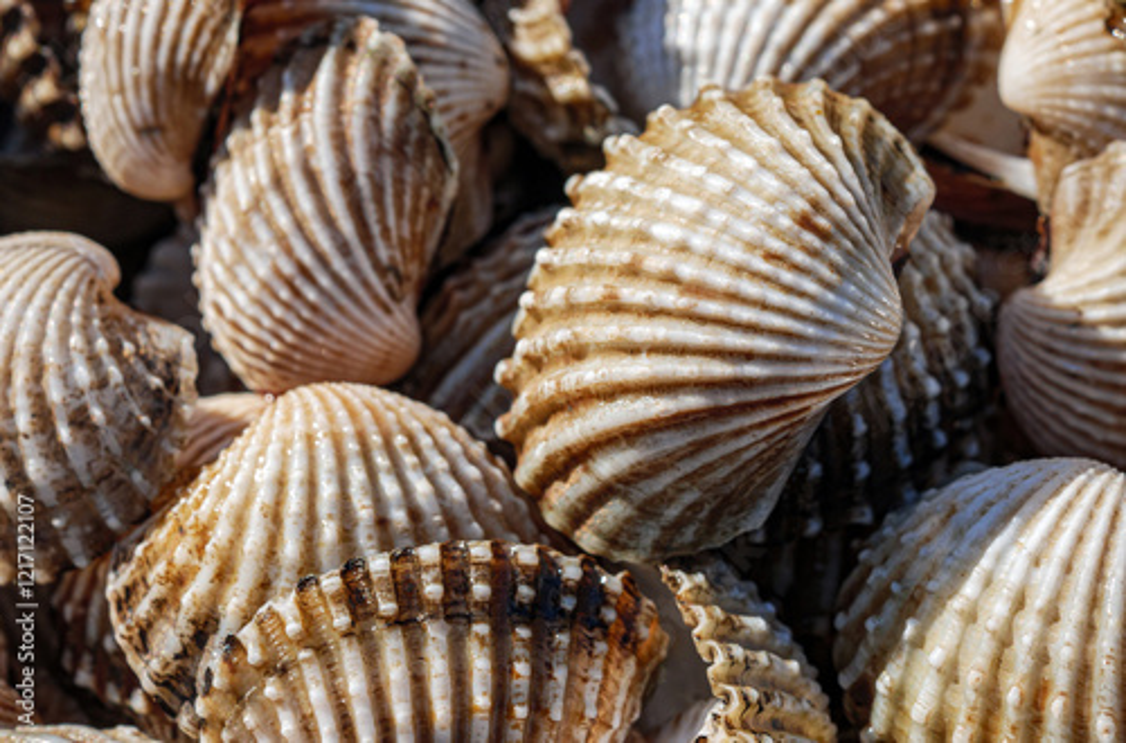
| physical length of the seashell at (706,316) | 50mm |
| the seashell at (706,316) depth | 142mm |
